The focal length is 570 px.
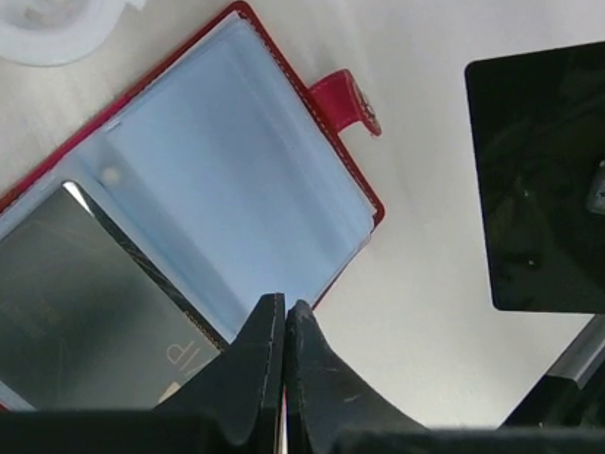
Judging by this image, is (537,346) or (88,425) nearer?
(88,425)

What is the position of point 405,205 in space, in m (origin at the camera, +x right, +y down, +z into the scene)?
(0.045, -0.010, 0.254)

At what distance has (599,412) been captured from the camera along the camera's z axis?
33.9 centimetres

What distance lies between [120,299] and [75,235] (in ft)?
0.079

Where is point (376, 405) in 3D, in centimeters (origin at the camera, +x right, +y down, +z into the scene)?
(1.0, 2.5, 8.1)

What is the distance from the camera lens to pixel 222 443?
0.039m

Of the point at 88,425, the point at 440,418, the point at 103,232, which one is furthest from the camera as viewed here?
the point at 440,418

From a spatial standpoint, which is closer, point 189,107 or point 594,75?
point 594,75

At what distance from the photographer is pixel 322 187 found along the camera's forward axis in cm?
21.8

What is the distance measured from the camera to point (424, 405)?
264 mm

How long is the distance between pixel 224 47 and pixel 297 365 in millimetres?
130

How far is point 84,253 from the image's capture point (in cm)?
16.6

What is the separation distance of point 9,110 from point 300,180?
99mm

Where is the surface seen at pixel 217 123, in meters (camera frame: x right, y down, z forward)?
(-0.029, -0.035, 0.192)

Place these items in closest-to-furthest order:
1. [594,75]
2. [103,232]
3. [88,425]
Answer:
1. [88,425]
2. [594,75]
3. [103,232]

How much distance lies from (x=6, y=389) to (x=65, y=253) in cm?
4.1

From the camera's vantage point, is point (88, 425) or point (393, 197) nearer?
point (88, 425)

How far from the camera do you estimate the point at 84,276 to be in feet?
0.545

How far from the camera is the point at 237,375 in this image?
0.091 meters

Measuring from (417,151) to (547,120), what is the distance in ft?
0.357

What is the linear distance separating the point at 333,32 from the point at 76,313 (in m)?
0.144

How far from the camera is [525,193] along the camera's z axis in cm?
16.3

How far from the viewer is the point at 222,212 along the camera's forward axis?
0.636 feet
